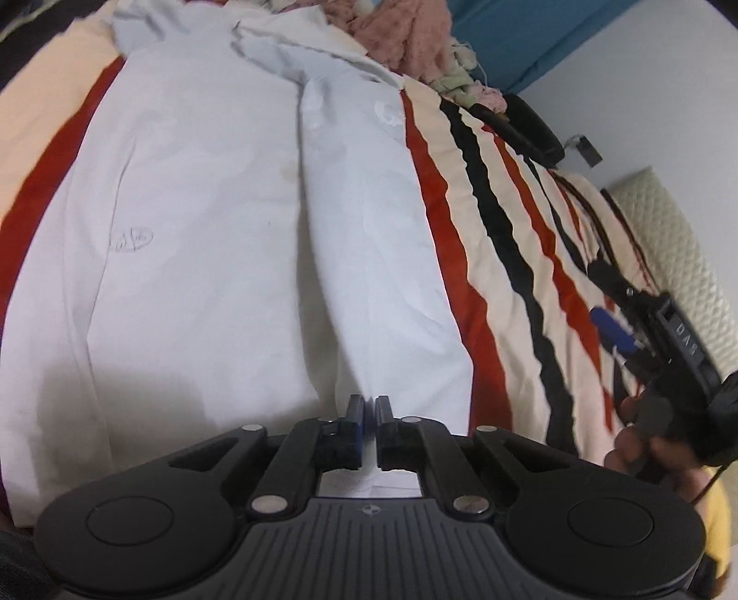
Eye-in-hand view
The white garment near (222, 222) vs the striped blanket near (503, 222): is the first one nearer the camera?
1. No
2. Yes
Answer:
2
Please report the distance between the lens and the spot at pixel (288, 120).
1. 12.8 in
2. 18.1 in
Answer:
1
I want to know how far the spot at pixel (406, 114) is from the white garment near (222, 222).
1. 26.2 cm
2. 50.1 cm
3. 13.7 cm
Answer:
2
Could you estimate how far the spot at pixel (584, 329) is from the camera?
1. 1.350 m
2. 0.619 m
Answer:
2
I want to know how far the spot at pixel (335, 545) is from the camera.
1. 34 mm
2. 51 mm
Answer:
2
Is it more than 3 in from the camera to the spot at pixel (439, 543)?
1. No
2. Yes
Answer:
1
